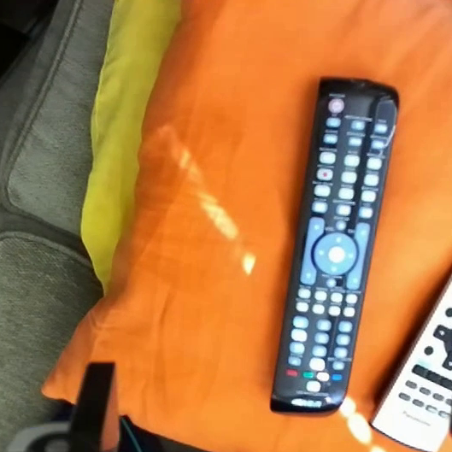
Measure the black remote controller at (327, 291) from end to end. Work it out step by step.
True size ≈ 20.6 cm
Edge pixels: (309, 412), (361, 81)
Size in the image = √((361 − 309)² + (412 − 81)²) = 335 px
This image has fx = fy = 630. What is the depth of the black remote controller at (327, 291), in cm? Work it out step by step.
Distance = focal length × true size / size in the image = 630 × 20.6 / 335 = 38.7 cm
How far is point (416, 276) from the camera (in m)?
0.406
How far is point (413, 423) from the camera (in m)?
0.414
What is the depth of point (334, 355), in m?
0.398
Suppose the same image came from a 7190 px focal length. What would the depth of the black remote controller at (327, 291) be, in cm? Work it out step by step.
Distance = focal length × true size / size in the image = 7190 × 20.6 / 335 = 442.1 cm
